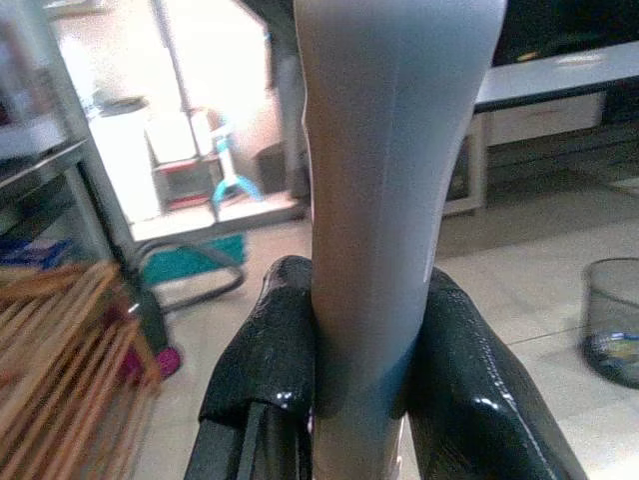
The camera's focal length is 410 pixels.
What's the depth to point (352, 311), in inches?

2.6

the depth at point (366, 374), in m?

0.070

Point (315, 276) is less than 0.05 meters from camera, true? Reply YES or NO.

NO

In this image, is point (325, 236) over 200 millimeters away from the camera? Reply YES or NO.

NO

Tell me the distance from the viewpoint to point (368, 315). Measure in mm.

65

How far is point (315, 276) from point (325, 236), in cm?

0.8

